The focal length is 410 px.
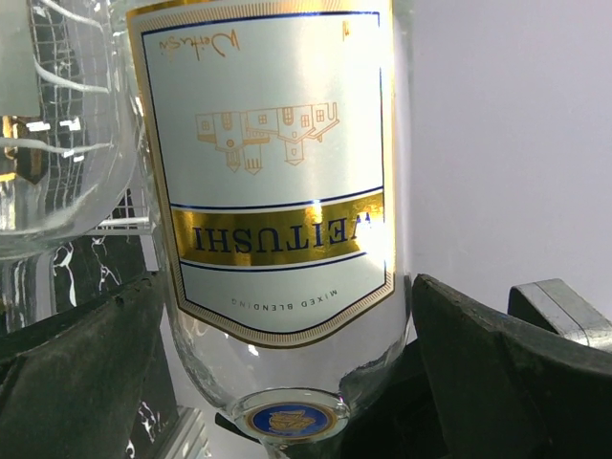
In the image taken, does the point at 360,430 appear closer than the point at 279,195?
No

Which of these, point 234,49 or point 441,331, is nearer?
point 234,49

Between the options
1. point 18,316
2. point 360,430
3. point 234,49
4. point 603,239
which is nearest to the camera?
point 234,49

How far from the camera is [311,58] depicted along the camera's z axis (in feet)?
0.307

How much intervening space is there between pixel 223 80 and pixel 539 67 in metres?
0.368

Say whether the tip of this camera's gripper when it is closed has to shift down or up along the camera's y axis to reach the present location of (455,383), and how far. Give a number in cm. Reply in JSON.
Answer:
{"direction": "down", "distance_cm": 2.2}

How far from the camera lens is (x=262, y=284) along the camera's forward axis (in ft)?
0.354

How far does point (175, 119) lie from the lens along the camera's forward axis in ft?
0.320

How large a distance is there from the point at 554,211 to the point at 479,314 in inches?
13.96

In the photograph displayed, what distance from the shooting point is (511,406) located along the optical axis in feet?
0.275

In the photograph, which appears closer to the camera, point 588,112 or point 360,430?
point 360,430

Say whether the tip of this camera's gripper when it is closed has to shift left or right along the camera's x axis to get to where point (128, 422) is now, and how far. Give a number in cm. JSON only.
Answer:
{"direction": "left", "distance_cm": 4.4}

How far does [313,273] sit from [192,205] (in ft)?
0.117

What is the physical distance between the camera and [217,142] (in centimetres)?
9.7

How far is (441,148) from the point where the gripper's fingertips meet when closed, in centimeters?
30.3

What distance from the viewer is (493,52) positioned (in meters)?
0.368

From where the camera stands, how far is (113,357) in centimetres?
10.7

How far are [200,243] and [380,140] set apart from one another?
54mm

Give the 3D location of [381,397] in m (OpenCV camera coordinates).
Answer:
(0.037, 0.084, 0.206)

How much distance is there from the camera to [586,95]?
36.5 centimetres

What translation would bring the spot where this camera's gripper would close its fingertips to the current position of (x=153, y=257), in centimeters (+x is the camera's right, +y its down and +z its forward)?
(-17.5, 1.5, 33.8)

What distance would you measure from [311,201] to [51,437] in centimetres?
7.5

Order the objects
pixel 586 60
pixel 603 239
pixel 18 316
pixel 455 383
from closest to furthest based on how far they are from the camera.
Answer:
pixel 455 383
pixel 18 316
pixel 586 60
pixel 603 239

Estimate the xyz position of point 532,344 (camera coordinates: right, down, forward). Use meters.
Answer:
(0.046, 0.023, 0.084)

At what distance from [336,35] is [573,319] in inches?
5.91

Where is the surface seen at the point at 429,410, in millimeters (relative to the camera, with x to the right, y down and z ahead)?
(63, 92, 210)

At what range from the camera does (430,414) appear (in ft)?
0.689
